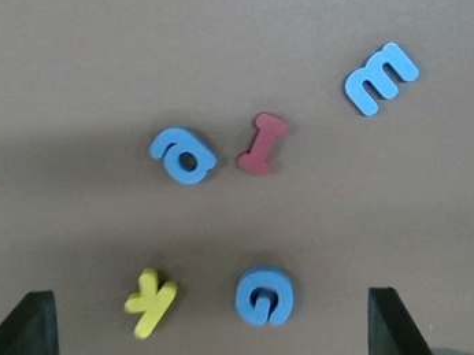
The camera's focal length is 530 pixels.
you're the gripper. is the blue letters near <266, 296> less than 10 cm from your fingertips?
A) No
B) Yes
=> A
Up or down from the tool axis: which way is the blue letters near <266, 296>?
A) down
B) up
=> A
